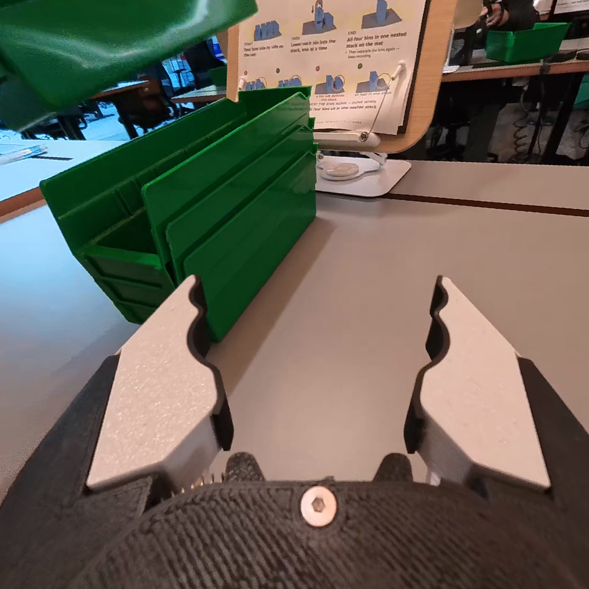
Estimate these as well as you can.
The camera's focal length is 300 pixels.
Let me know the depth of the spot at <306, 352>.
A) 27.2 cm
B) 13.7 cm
A)

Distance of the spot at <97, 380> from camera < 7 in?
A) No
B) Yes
B)

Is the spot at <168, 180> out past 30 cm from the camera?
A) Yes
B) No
B)

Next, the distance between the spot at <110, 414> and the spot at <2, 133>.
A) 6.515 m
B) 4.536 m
A)

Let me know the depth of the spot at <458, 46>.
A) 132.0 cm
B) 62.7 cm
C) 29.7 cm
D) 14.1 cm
A)

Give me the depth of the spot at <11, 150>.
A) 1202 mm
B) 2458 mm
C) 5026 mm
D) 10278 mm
A)

